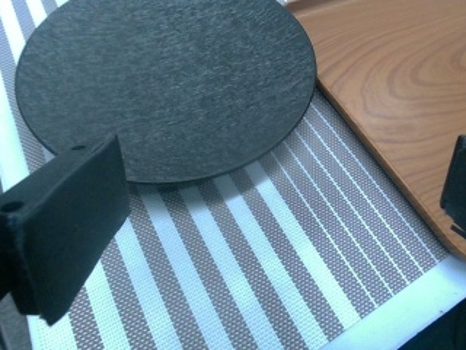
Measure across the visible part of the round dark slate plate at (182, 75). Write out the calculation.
True span ~ 19.7 cm
Edge pixels: (16, 91), (312, 91)
Span in the image = 312 - 16 = 296 px
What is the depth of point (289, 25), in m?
0.256
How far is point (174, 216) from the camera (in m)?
0.196
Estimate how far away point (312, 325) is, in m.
0.172
